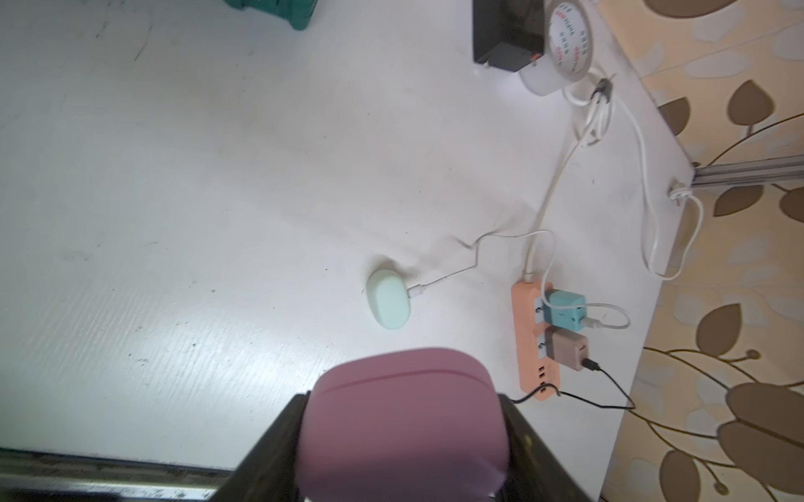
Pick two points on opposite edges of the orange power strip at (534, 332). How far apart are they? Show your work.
Real size ≈ 13.9 cm
Edges: (530, 282), (540, 384)
Apparent size = √((540 − 530)² + (384 − 282)²) = 102 px
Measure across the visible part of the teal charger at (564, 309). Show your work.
Real size ≈ 4.6 cm
Edges: (560, 327), (569, 291)
Apparent size = √((569 − 560)² + (327 − 291)²) = 37 px
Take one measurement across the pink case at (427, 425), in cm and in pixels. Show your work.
Real size ≈ 5.3 cm
Edges: (301, 425), (504, 425)
Apparent size = 504 − 301 = 203 px
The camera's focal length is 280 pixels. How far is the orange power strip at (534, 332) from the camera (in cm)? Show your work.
Distance from the camera = focal length × real size ÷ apparent size = 280 × 13.9 ÷ 102 = 38.2 cm
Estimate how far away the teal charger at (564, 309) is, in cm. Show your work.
Distance from the camera = focal length × real size ÷ apparent size = 280 × 4.6 ÷ 37 = 34.8 cm
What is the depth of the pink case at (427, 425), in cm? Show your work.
Distance from the camera = focal length × real size ÷ apparent size = 280 × 5.3 ÷ 203 = 7.3 cm
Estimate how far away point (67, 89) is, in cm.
19.4
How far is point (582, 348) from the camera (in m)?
0.36
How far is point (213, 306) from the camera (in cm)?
24.0
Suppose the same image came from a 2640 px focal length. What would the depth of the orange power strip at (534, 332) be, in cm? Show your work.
Distance from the camera = focal length × real size ÷ apparent size = 2640 × 13.9 ÷ 102 = 359.8 cm
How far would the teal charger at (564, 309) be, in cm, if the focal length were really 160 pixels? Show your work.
Distance from the camera = focal length × real size ÷ apparent size = 160 × 4.6 ÷ 37 = 19.9 cm
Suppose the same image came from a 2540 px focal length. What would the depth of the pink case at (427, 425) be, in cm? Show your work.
Distance from the camera = focal length × real size ÷ apparent size = 2540 × 5.3 ÷ 203 = 66.3 cm
